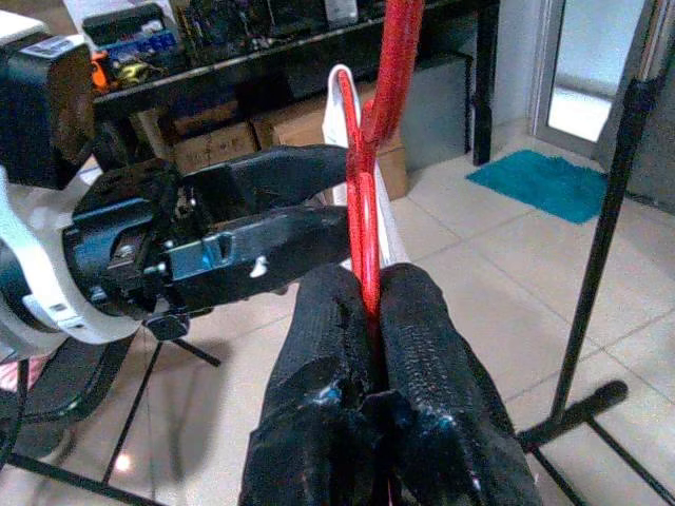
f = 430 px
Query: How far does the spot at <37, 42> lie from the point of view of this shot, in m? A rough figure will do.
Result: 0.14
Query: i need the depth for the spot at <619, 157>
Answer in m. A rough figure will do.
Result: 0.57
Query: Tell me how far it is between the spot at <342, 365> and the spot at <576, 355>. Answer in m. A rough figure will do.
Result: 0.84
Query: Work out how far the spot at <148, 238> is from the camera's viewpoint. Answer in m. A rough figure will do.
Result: 0.14
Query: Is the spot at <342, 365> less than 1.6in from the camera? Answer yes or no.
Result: No
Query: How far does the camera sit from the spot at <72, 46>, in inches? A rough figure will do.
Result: 5
